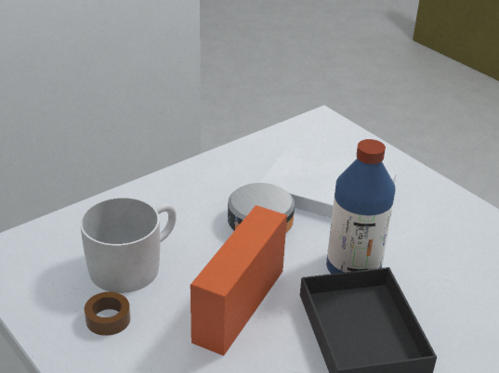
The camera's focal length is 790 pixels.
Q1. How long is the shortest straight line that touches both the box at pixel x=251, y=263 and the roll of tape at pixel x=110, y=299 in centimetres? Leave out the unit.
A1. 7.6

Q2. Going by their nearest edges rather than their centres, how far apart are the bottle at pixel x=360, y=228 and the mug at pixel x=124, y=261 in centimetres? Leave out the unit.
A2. 18.7

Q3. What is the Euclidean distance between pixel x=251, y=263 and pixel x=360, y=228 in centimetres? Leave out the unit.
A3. 13.8

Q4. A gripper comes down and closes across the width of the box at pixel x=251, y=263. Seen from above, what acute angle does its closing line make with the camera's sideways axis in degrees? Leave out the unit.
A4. 25

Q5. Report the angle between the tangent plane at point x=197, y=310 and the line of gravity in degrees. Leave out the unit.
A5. 0

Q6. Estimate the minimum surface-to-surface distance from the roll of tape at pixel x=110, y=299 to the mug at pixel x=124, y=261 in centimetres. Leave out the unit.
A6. 1.7

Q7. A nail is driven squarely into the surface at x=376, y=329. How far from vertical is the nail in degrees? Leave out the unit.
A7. 0

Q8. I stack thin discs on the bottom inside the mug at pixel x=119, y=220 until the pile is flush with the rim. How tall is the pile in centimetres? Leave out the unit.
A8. 7.3

